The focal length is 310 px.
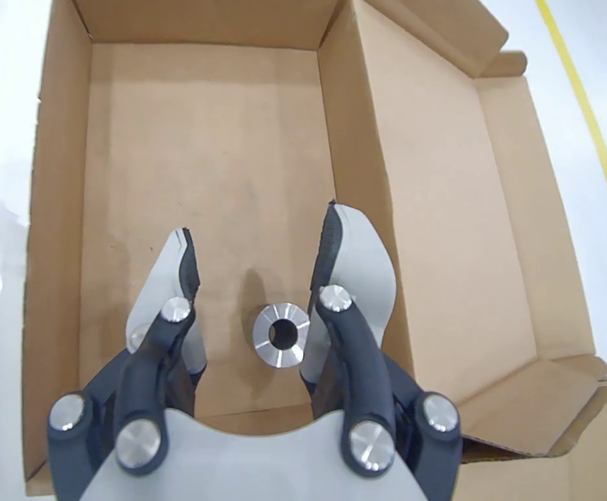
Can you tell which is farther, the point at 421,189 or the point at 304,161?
the point at 304,161

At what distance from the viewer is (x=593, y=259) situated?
122.2 centimetres

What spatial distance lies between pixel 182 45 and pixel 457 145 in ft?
0.858

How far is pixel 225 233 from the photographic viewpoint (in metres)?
0.239

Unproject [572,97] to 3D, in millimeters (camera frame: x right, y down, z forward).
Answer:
(1183, -665, 1361)

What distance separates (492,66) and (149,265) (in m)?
0.406

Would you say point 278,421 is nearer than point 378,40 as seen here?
Yes

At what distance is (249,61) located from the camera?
0.265 meters

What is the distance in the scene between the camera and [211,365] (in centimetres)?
22.3

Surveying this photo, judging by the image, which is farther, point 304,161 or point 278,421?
point 304,161

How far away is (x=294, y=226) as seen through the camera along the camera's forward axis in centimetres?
25.5

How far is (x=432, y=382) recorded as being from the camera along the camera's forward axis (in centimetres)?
19.8

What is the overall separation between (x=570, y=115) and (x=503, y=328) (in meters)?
1.569

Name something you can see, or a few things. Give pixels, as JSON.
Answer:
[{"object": "metal ring", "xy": [282, 336]}]

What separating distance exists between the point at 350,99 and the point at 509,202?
0.707 feet

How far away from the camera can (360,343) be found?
0.264 feet

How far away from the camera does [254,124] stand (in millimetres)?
258

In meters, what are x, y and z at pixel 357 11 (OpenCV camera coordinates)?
(0.042, -0.183, 0.228)
